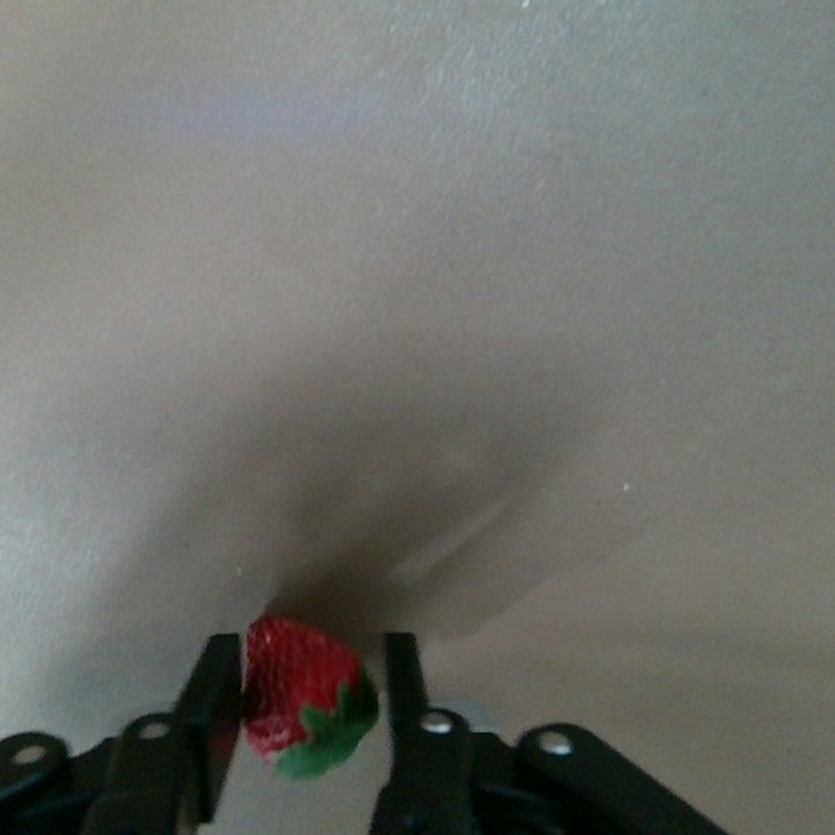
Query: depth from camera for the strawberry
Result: 0.14 m
